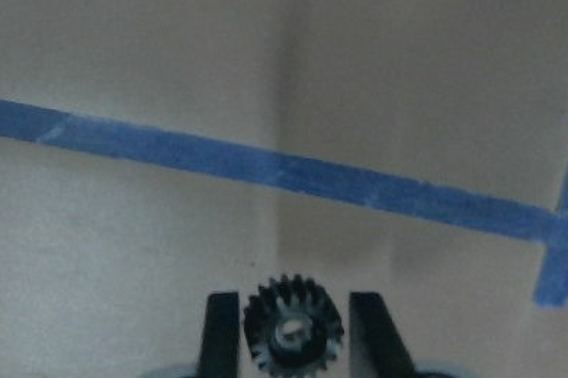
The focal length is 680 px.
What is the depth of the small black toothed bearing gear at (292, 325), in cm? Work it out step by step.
Actual span ≈ 2.2 cm
Opposite edges: (281, 278), (305, 376)
Apparent span = √((305 − 281)² + (376 − 278)²) = 101 px
Distance from the camera = focal length × actual span ÷ apparent span = 680 × 2.2 ÷ 101 = 14.8 cm
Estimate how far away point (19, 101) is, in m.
0.18
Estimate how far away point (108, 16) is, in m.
0.18
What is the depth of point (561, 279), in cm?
18.0
